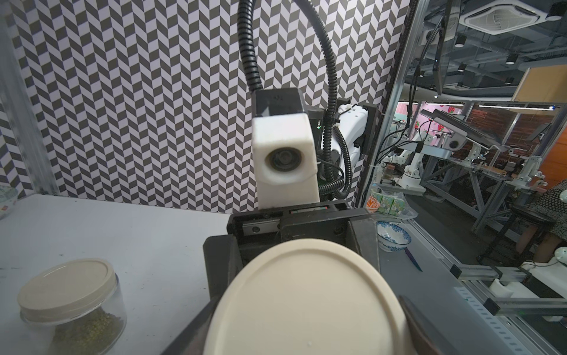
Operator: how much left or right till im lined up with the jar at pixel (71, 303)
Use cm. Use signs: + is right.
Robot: -25.7
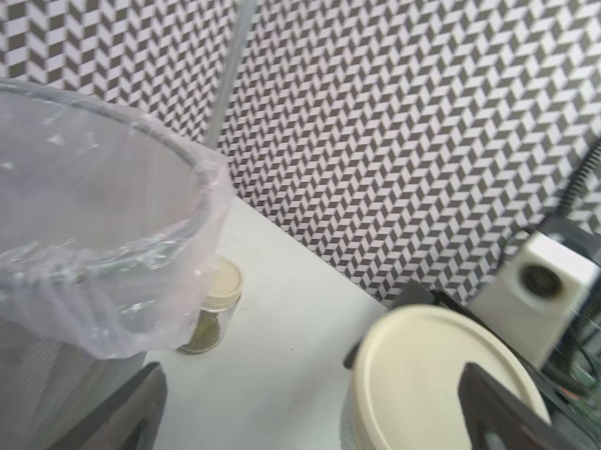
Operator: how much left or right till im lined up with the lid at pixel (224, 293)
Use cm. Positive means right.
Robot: -8.6
